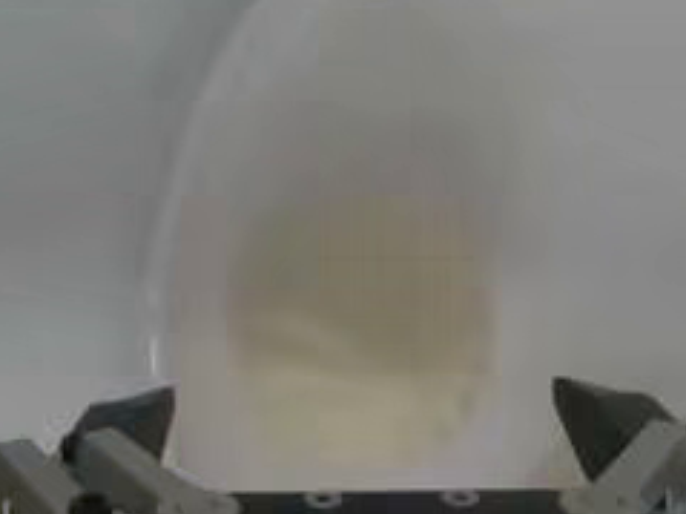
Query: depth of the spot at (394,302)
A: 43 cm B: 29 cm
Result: B
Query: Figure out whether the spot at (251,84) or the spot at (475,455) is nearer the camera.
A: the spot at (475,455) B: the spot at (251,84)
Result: B
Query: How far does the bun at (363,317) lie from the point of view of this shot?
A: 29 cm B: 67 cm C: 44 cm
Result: A
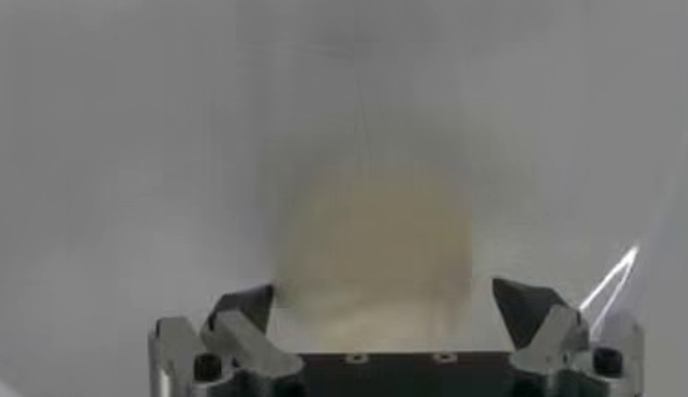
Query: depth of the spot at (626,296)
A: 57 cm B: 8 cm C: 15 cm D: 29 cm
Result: D
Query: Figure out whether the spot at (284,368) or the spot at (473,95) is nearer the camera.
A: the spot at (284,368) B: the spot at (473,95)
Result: A
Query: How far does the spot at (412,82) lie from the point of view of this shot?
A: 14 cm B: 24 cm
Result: B
